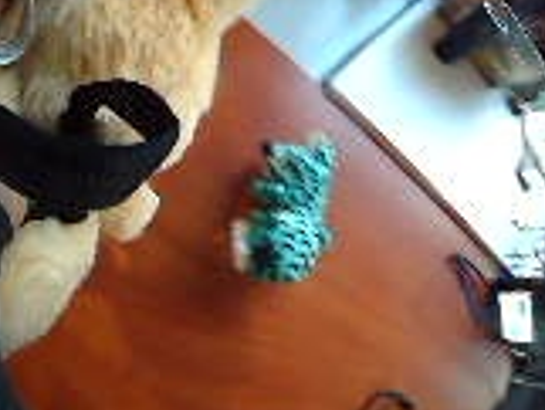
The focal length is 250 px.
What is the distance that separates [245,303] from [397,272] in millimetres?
197

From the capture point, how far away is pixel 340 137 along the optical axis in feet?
1.07

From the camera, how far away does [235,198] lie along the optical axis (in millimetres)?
285

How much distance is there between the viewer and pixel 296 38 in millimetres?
350

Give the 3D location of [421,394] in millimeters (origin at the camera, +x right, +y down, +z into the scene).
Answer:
(192, 290, 281)

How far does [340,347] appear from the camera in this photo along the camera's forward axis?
27.5cm

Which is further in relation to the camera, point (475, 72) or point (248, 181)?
point (475, 72)

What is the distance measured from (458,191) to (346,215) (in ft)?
0.73

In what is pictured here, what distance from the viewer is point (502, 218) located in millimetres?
370

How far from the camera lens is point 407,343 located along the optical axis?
0.29 metres

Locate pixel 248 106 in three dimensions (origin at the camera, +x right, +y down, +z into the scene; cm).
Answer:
(-3.3, -11.8, 30.6)

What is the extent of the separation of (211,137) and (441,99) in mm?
395

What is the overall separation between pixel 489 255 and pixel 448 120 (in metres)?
0.27

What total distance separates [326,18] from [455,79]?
286 millimetres

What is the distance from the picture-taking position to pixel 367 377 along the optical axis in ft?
0.90

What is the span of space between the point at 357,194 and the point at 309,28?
0.927ft

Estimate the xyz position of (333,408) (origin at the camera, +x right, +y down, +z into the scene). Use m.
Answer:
(0.054, 0.251, 0.260)

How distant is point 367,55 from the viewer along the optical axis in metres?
0.35

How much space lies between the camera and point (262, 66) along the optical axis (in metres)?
0.32
